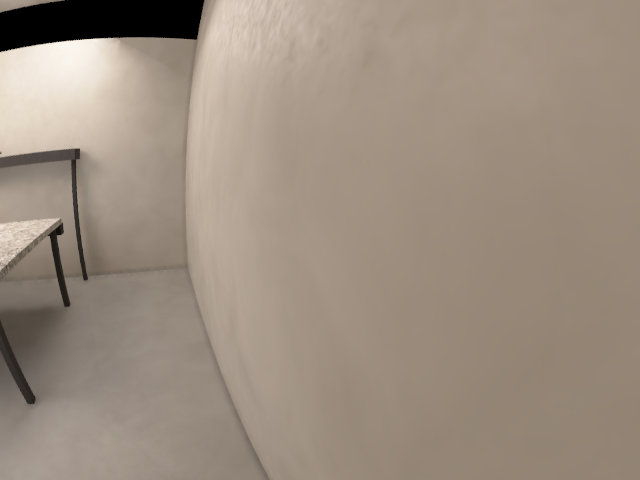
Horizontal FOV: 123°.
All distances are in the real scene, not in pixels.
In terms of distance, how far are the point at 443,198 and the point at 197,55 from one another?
9.200ft

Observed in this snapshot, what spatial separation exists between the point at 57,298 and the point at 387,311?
9.706ft

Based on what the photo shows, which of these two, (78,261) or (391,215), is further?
(78,261)

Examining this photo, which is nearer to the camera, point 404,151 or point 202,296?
point 404,151

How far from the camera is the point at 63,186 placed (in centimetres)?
208.0

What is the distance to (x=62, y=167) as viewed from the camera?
2027mm

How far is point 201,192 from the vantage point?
1.621 m

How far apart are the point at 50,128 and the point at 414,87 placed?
10.554ft

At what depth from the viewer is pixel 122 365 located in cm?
143.8

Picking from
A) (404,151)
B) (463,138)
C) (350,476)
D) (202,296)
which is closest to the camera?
(463,138)

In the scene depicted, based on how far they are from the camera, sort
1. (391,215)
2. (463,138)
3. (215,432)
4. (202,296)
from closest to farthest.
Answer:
(463,138) < (391,215) < (215,432) < (202,296)

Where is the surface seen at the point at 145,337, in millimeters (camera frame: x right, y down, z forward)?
(-1221, 682, 1754)

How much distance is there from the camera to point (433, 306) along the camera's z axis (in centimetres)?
26.6

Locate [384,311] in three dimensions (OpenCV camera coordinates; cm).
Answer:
(7.4, 8.2, 32.9)

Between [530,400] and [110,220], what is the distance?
3.201 meters

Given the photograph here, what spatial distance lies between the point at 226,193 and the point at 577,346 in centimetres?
103.0

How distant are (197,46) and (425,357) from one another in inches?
121.87

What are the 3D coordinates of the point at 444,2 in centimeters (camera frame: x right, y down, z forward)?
(12.1, -23.1, 20.5)

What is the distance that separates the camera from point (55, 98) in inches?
70.08

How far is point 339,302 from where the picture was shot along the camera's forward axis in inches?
16.20

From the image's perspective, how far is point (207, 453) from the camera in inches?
40.46

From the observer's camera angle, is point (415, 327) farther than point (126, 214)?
No

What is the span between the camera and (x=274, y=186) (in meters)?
0.597
